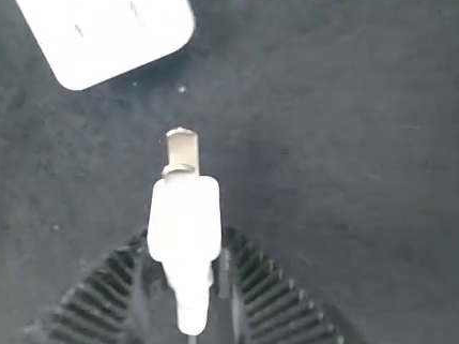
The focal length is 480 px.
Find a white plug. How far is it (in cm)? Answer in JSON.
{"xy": [184, 223], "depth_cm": 10.6}
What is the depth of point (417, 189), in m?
0.14
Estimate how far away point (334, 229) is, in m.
0.14
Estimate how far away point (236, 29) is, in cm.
11.6
